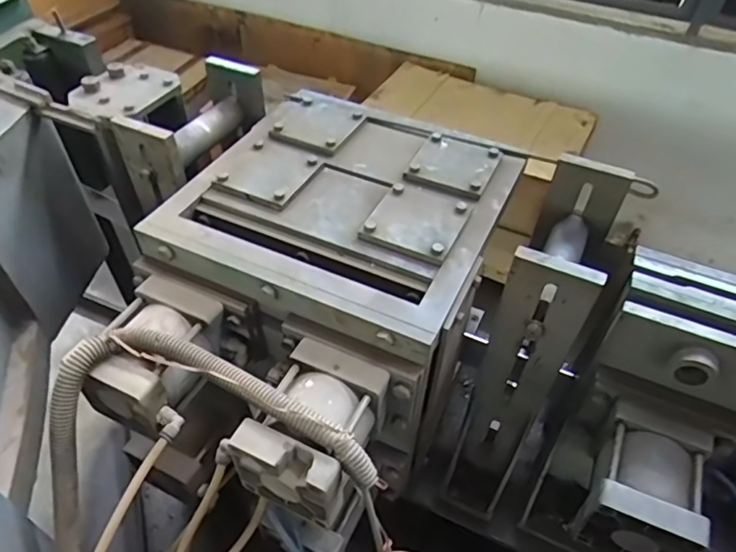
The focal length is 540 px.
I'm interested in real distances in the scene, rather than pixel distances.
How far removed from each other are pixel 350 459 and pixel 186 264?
0.377 metres

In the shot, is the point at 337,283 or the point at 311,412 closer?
the point at 311,412

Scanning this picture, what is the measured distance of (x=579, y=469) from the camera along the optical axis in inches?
36.95

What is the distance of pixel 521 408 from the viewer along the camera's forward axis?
2.928 ft

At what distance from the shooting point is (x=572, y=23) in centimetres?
109.1

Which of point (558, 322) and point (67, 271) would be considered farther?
point (67, 271)

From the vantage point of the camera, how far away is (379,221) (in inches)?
31.40

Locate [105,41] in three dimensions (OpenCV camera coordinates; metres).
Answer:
(-0.987, -0.880, 2.057)

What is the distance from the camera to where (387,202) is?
0.828 metres

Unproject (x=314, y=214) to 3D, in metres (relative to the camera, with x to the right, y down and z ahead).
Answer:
(-0.082, -0.093, 0.826)

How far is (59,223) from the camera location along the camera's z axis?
1.040m

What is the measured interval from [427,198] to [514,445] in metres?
0.477

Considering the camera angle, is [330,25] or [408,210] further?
[330,25]

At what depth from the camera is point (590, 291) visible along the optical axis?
67.8cm

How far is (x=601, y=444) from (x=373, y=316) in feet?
1.305

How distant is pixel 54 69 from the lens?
3.544 feet

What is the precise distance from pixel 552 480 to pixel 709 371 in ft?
1.334

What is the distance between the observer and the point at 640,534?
26.65 inches

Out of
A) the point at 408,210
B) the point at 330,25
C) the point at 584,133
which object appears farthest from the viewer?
the point at 330,25

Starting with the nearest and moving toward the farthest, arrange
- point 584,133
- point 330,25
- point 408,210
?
point 408,210, point 584,133, point 330,25

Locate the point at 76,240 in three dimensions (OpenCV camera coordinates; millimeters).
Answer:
(-588, -71, 1089)

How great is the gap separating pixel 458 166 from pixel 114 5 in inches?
69.42

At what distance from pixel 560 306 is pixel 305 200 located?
0.410 metres
